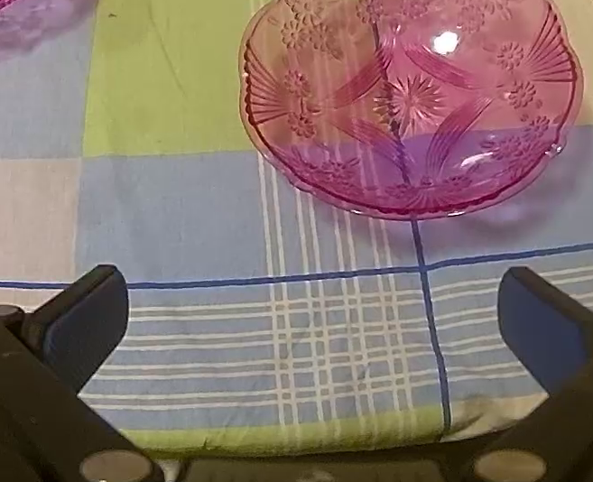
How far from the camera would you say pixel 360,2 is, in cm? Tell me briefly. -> Looking through the camera, pixel 360,2 is about 38.6 cm away.
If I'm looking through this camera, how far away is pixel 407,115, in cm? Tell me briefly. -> The depth of pixel 407,115 is 37.2 cm.
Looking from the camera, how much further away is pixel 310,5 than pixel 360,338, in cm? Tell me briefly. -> With pixel 360,338 set to zero depth, pixel 310,5 sits at 5.5 cm.
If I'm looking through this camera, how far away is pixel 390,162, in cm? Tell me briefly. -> Looking through the camera, pixel 390,162 is about 36.2 cm away.
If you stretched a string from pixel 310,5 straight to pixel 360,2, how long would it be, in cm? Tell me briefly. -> The straight-line distance between pixel 310,5 and pixel 360,2 is 3.2 cm.
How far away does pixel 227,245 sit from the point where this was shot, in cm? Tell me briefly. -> Looking through the camera, pixel 227,245 is about 34.1 cm away.
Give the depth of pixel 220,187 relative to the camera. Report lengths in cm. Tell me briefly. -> In this image, the depth of pixel 220,187 is roughly 35.4 cm.
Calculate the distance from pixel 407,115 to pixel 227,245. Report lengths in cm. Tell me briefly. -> The direct distance between pixel 407,115 and pixel 227,245 works out to 12.5 cm.
